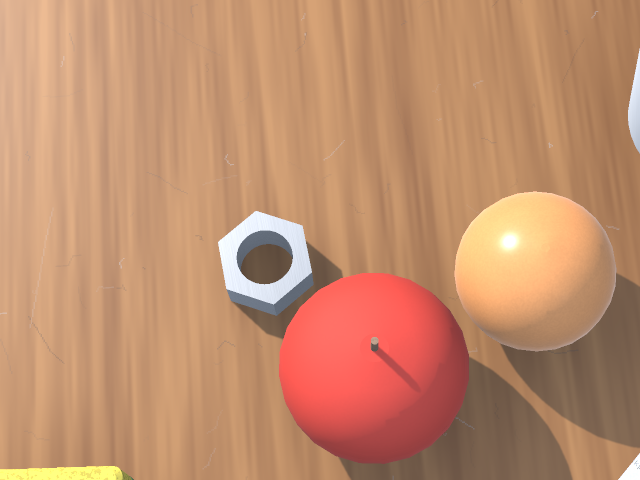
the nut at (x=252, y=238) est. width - 32 mm
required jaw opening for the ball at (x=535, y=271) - 55 mm
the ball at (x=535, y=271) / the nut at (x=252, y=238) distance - 112 mm
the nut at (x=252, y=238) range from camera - 477 mm
